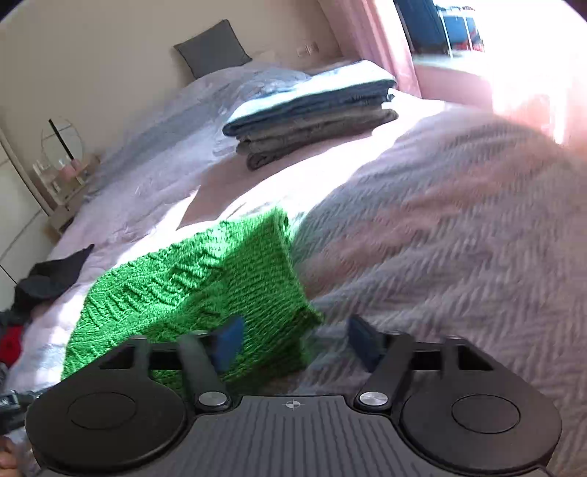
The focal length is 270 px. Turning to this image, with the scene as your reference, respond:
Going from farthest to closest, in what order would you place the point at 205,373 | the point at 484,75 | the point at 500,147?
the point at 484,75
the point at 500,147
the point at 205,373

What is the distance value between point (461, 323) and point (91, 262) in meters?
0.71

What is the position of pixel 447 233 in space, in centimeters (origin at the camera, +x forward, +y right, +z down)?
(18.2, 11.6, -1.5)

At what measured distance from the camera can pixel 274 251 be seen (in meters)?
0.21

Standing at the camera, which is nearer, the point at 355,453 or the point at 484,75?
the point at 355,453

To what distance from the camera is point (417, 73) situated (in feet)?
3.72

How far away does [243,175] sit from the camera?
0.52 m

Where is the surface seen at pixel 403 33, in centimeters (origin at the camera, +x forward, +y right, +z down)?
(98.3, 56.8, -113.2)

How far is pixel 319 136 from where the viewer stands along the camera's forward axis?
0.44 meters

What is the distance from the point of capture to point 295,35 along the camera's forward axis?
156.0cm

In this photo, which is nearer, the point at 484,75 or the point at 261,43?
the point at 484,75

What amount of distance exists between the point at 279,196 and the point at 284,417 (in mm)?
307

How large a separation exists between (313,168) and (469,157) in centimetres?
20.1

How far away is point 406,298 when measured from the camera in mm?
161

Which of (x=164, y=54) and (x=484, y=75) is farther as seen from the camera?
(x=164, y=54)

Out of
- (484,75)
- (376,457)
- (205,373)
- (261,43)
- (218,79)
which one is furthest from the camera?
(261,43)

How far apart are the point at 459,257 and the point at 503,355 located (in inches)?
3.27

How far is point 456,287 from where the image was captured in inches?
5.71

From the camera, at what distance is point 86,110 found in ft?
4.79

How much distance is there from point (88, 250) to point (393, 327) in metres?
0.76

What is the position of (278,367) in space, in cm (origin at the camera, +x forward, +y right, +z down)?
(16.0, -0.9, 7.1)

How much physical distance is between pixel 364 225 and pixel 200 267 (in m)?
0.14

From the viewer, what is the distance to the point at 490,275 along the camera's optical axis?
0.14 m
